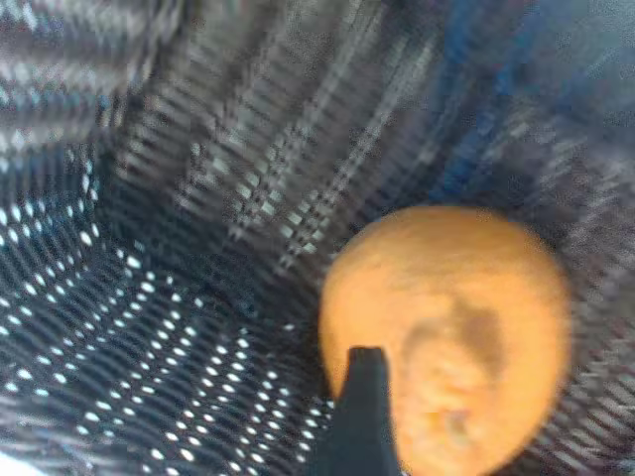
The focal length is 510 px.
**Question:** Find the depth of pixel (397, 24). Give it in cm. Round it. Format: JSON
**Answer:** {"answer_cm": 22}

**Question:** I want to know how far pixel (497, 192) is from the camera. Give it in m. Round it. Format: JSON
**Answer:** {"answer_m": 0.23}

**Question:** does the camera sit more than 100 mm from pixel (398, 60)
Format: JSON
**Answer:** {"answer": true}

